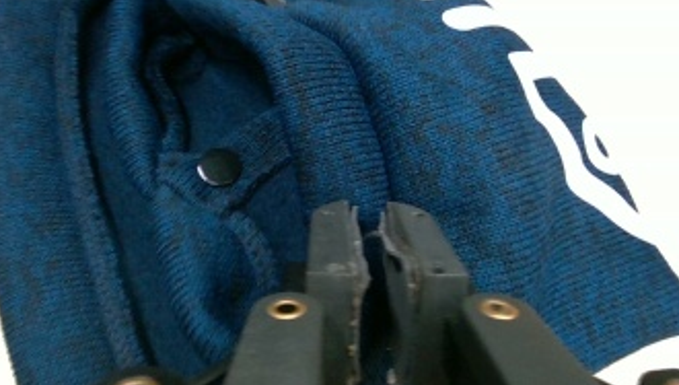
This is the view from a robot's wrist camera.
Which object, the spot at pixel (482, 58) or the spot at pixel (66, 351), has more distance to the camera? I'd go with the spot at pixel (482, 58).
Report the depth value at the spot at pixel (603, 248). Roughly 11.9 cm from the viewpoint.
Distance of the spot at pixel (56, 299) from the lens? It's about 11.6 cm away.
